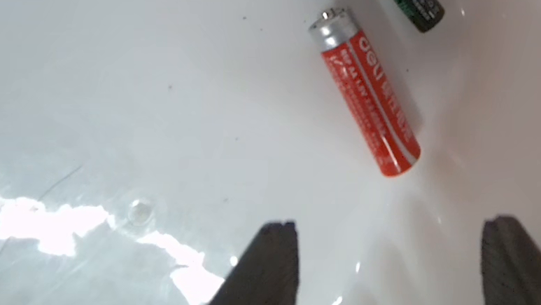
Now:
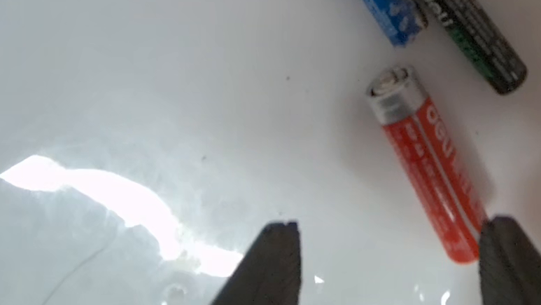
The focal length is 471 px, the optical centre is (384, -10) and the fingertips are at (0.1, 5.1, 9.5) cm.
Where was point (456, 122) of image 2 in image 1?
[386, 54]
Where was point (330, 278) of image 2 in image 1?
[281, 196]
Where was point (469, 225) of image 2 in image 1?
[398, 142]
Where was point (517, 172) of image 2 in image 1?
[441, 100]
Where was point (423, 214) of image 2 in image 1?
[358, 131]
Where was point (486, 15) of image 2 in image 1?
out of view
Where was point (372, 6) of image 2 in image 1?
out of view
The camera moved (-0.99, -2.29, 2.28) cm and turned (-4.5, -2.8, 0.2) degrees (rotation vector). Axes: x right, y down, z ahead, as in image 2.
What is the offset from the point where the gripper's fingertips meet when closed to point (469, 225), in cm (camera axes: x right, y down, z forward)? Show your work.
Match in image 1: (398, 142)
Lens distortion: small
With the camera's turn undone = (398, 142) rotated by (4.5, 2.8, -0.2) degrees = (421, 102)
Parallax in y = 102 - 225 = -123 px
Pixels from centre = 102 - (-10) = 112 px
Depth = (focal length · move down - pixels from centre · move ahead) / parallax = (471 · (-2.29) - 112 · 2.28) / (-123) = (-1078.59 - 255.36) / (-123) = -1333.95 / (-123) = 10.8 cm
Right of the camera ≈ 2.0 cm
Down from the camera ≈ 5.1 cm
From the fingertips = (right, down, depth) - fingertips = (2.0, 5.1, 10.8) - (0.1, 5.1, 9.5) = (1.9, 0.0, 1.3) cm
Between the fingers? maybe
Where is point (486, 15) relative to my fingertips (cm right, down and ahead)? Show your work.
Match in image 1: out of view, so can't triangulate
Estimated depth ≈ 11.5 cm
Right of the camera = (x - centre x) · depth / focal length = (486 - 384) · 11.5 / 471 = 2.5 cm
Down from the camera = (y - centre y) · depth / focal length = (15 - (-10)) · 11.5 / 471 = 0.6 cm
From the fingertips = (right, down, depth) - fingertips = (2.5, 0.6, 11.5) - (0.1, 5.1, 9.5) = (2.4, -4.5, 2.0) cm
Between the fingers? no
